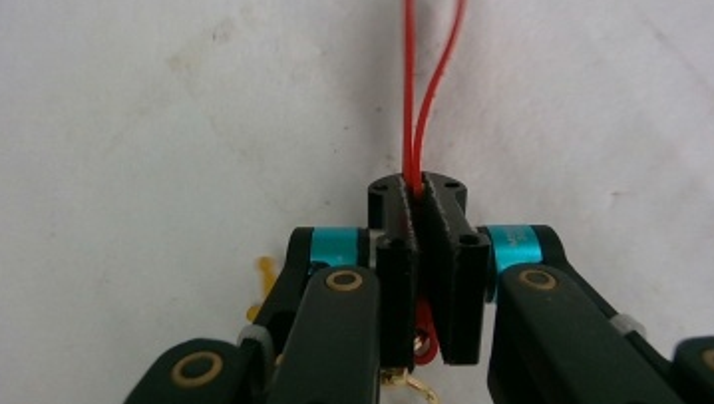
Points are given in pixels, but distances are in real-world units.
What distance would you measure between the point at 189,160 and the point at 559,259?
0.330 feet

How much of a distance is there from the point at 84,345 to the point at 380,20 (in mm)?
125

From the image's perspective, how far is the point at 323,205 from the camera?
0.123 meters

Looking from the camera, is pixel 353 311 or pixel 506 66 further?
pixel 506 66

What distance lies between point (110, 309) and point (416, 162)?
0.094 metres

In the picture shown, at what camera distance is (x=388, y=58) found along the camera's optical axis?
0.418 ft

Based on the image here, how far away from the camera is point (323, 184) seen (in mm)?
123

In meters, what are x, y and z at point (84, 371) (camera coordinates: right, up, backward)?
(-0.074, -0.046, -0.120)

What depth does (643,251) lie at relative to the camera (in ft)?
0.382

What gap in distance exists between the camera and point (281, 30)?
5.13 inches

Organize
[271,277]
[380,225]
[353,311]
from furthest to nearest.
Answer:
[271,277], [380,225], [353,311]

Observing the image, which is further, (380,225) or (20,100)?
(20,100)

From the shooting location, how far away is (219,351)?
2.40 inches

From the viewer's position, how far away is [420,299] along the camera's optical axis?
9.2 cm

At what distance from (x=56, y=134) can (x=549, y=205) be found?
0.145 meters

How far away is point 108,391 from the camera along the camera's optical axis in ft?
0.390

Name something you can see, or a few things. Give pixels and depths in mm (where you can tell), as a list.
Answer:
- gold ring (404, 395)
- red strap (434, 76): 126 mm

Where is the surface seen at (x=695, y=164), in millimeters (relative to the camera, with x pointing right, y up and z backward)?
(96, 11, -119)
